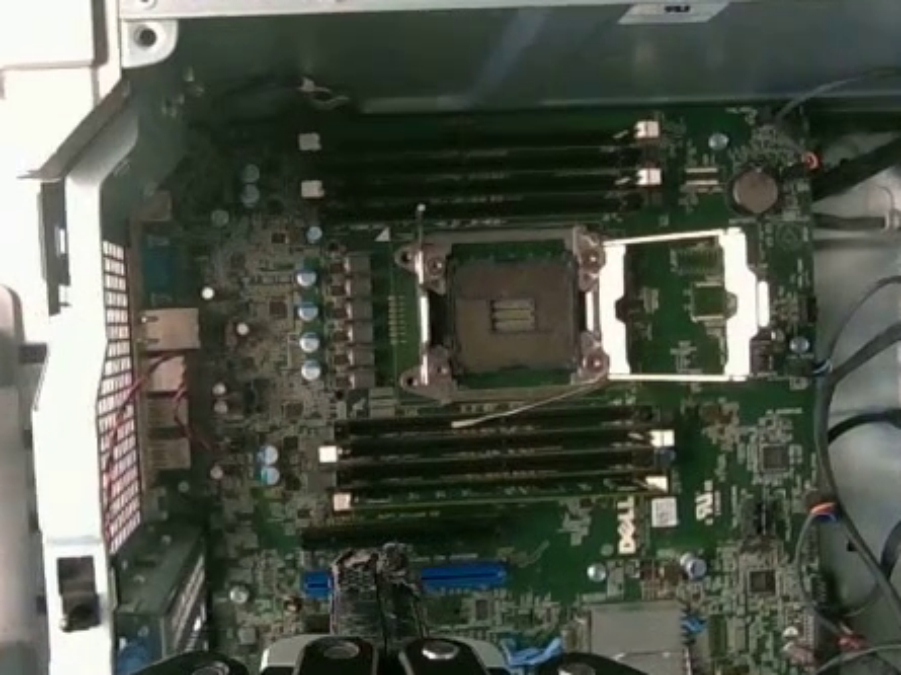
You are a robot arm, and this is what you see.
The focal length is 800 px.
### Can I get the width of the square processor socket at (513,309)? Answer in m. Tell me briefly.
The square processor socket at (513,309) measures 0.057 meters across.

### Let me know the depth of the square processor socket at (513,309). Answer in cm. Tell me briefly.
The camera sees the square processor socket at (513,309) at a depth of 35.8 centimeters.

